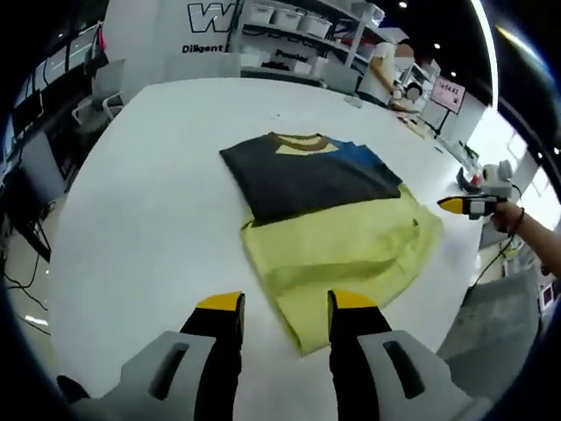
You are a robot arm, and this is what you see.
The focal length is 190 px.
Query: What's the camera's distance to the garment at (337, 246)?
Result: Approximately 21.1 cm
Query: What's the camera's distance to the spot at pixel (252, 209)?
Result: Approximately 20.9 cm
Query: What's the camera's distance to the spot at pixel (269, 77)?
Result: Approximately 203.3 cm
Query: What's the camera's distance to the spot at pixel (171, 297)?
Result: Approximately 13.2 cm
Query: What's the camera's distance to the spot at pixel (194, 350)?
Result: Approximately 4.7 cm
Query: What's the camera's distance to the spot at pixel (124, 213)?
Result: Approximately 16.9 cm
